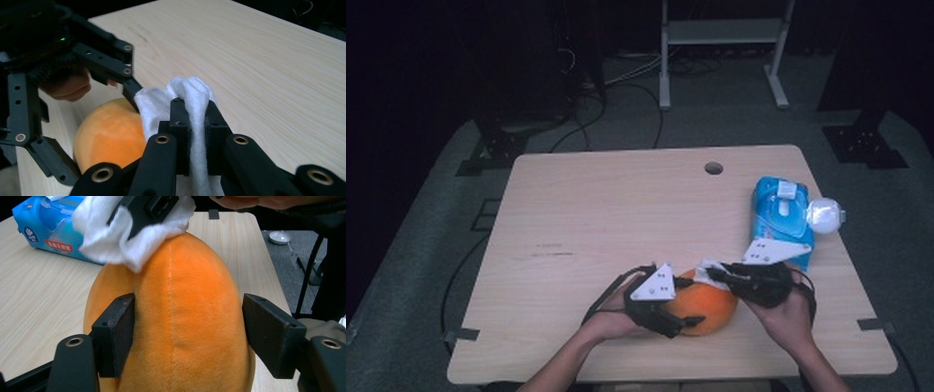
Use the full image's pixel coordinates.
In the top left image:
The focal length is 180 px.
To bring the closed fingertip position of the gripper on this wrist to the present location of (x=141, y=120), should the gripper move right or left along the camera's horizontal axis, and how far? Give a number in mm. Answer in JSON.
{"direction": "left", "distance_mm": 28}

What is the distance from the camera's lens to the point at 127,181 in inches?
2.38

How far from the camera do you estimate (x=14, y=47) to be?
12.2 centimetres

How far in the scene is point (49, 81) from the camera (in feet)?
0.517

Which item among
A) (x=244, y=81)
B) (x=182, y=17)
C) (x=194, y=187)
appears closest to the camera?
(x=194, y=187)

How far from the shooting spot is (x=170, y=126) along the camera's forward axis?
0.075 meters

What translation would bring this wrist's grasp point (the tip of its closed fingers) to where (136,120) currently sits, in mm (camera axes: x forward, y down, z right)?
(1, 8, -32)

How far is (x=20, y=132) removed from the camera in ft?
0.358

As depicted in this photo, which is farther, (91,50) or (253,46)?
(253,46)

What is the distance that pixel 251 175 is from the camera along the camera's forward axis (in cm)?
5.1

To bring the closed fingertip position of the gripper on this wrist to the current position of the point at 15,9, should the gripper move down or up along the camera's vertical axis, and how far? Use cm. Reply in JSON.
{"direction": "up", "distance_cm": 5.9}

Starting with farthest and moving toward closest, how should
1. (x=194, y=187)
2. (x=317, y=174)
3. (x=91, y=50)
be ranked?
(x=91, y=50) → (x=194, y=187) → (x=317, y=174)

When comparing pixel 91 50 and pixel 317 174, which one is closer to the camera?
pixel 317 174

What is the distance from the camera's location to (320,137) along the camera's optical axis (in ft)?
0.733

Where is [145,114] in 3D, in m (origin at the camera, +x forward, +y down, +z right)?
(0.104, 0.009, -0.016)

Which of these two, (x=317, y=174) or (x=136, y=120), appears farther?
(x=136, y=120)

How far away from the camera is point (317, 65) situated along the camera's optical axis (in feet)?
1.065

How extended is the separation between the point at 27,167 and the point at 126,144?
7.42 inches

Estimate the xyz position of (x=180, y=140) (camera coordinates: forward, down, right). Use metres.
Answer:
(0.075, 0.018, 0.003)

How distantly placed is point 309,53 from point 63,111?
45.6cm

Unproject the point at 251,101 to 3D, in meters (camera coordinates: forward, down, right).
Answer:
(0.268, 0.006, 0.119)

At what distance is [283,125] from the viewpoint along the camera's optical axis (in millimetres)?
237

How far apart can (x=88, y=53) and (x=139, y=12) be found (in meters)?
0.425

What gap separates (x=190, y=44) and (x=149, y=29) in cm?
11.8

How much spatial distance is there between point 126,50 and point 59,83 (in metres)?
0.072

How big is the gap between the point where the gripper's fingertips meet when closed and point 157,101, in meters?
0.019

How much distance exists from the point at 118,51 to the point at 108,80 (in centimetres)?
3.0
